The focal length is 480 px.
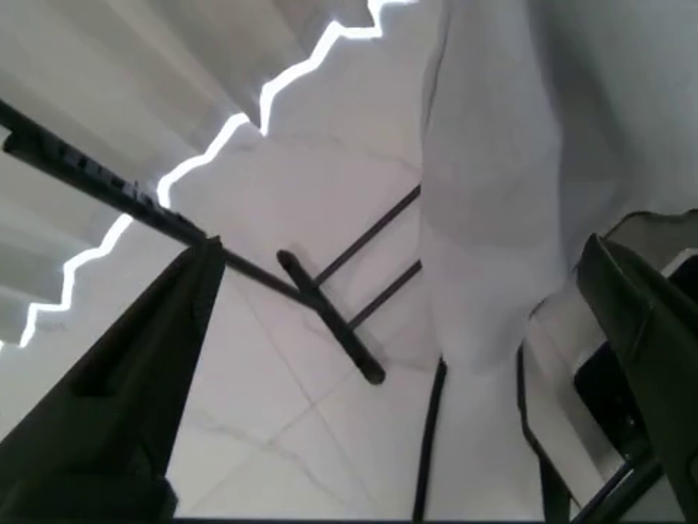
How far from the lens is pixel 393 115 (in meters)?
1.223

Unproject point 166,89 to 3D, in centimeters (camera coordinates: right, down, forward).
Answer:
(-46.2, -43.8, 121.3)

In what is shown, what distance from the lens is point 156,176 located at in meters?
1.377

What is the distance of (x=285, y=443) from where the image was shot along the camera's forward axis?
1033 millimetres

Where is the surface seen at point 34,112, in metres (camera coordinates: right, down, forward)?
(-0.697, -0.331, 1.063)

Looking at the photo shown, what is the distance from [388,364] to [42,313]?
106.4 centimetres

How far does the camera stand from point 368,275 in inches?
43.10

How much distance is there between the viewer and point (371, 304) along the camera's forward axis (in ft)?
3.496

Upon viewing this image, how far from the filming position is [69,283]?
1.417 m

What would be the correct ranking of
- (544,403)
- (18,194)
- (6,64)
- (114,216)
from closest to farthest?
(544,403) → (6,64) → (18,194) → (114,216)

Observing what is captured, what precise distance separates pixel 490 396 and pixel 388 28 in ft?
3.339

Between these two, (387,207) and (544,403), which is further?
(387,207)

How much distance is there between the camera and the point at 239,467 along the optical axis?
3.452 feet

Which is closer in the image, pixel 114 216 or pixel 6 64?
pixel 6 64

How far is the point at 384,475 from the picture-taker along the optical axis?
37.00 inches

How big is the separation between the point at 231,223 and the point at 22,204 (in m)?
0.511

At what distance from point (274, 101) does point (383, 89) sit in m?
0.329

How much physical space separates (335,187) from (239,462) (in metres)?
0.687

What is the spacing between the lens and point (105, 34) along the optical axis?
1039mm

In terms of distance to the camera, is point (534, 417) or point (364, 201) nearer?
point (534, 417)

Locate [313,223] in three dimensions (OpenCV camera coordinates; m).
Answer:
(-0.088, -0.097, 1.198)

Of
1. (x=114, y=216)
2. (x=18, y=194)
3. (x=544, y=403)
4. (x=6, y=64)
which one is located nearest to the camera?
(x=544, y=403)

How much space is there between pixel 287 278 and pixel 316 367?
233 mm
